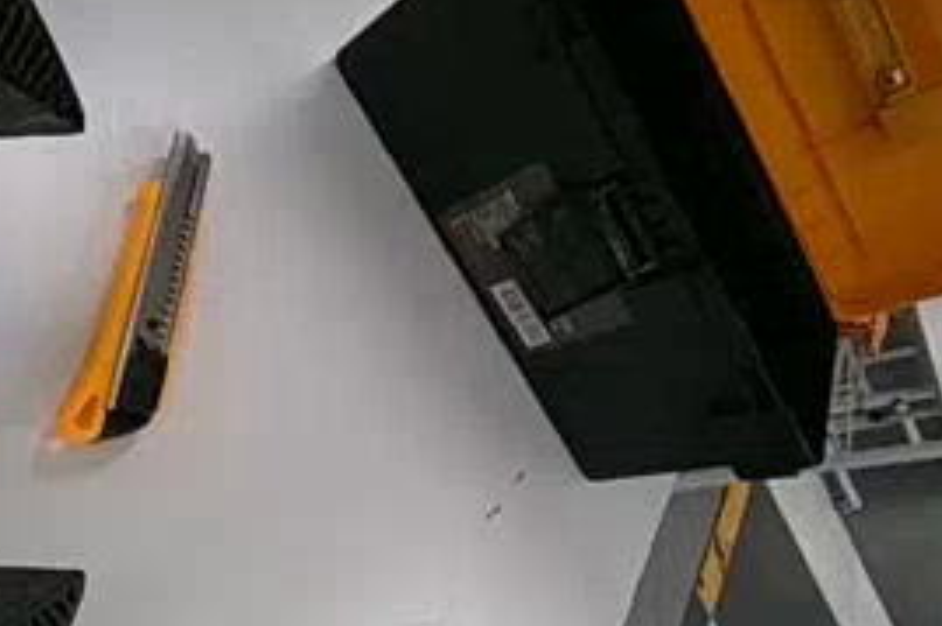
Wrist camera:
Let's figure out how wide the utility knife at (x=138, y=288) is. approximately 2.9 centimeters
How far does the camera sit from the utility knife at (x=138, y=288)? approximately 30.6 centimeters
